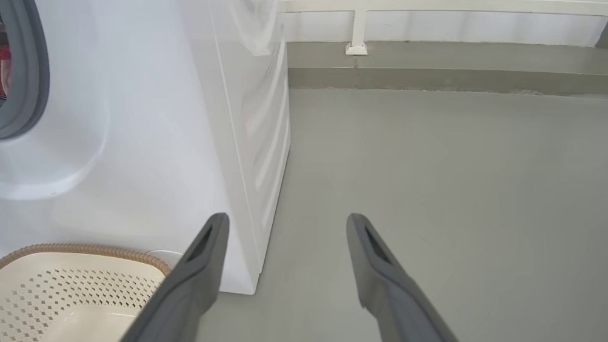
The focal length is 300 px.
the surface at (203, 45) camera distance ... 22 centimetres
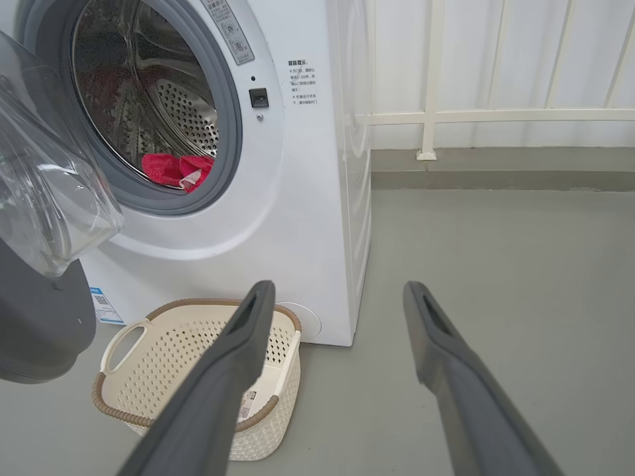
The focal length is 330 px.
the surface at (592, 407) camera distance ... 49 centimetres
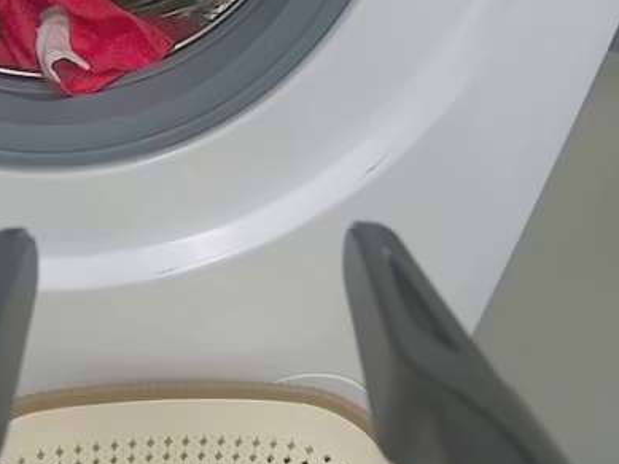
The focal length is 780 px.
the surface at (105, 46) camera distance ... 47 centimetres
